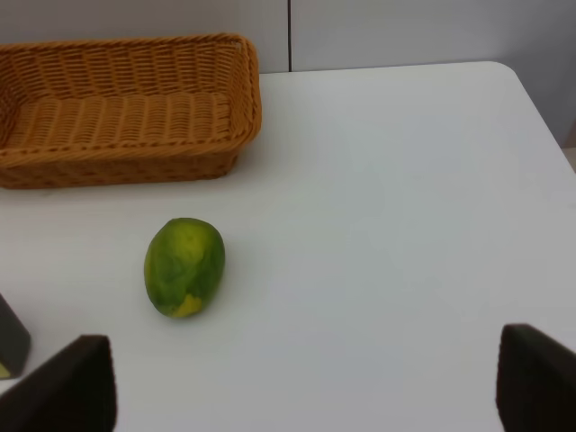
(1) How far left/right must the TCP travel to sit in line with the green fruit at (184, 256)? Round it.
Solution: Left 8 cm.
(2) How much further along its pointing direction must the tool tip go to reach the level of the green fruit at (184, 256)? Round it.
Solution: 27 cm.
